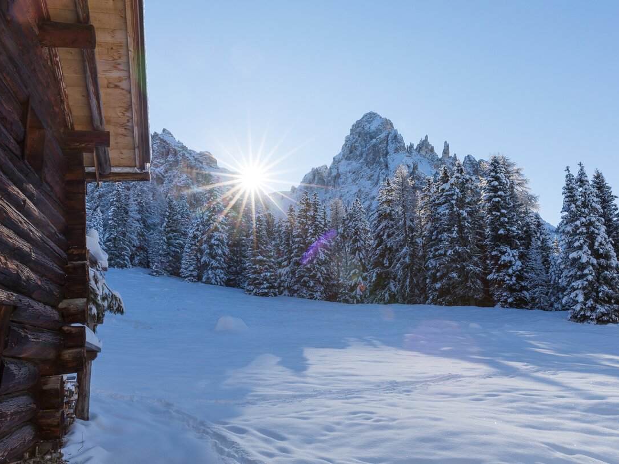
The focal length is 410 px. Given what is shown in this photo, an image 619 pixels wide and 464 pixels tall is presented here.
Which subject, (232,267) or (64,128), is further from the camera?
(232,267)

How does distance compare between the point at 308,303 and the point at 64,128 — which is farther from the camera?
the point at 308,303

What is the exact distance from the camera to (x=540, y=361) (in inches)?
494

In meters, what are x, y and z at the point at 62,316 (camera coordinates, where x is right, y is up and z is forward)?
(-3.02, -1.04, 4.97)

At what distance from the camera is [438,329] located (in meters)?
20.8

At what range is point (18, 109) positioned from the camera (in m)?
3.83

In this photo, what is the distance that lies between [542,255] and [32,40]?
3679 centimetres

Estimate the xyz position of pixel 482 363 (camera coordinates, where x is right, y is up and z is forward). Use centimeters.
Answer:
(504, -386, 1226)

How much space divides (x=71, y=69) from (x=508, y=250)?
29469 mm

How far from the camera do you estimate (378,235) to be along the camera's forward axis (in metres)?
37.8

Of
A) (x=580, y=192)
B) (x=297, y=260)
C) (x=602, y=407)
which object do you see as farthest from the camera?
(x=297, y=260)

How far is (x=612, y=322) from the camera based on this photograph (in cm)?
2135

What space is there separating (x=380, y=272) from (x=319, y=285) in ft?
18.5

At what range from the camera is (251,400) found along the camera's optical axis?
8399mm

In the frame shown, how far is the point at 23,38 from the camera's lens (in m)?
3.82

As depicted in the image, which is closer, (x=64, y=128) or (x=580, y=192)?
(x=64, y=128)

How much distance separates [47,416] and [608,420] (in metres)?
7.87

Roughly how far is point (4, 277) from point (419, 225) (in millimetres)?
36773

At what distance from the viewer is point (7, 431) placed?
3.71 m

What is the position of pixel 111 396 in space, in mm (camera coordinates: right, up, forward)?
(-3968, -3286, 8156)

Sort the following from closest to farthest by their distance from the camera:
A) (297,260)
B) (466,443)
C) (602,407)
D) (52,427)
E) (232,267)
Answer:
(52,427)
(466,443)
(602,407)
(297,260)
(232,267)

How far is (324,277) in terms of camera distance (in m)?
37.8

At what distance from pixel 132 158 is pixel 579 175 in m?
24.7
